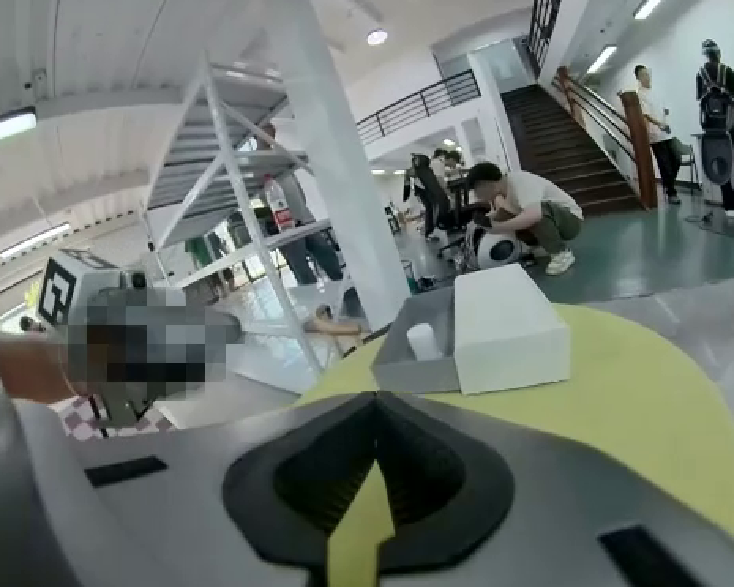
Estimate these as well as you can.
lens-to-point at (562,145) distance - 251.5 centimetres.
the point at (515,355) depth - 25.9 centimetres.
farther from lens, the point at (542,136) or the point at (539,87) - The point at (539,87).
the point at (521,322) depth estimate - 27.2 centimetres.
